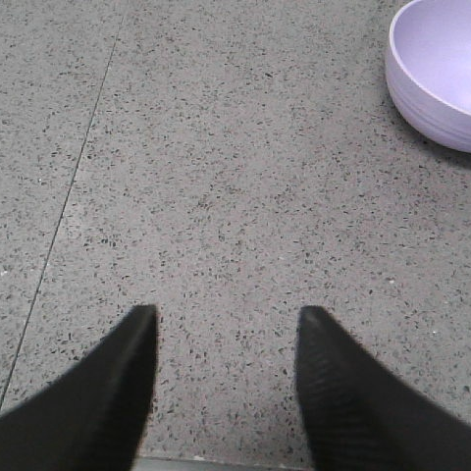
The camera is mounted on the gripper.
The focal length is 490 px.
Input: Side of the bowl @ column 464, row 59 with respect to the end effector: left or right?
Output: right
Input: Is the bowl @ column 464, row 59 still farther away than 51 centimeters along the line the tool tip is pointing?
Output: no
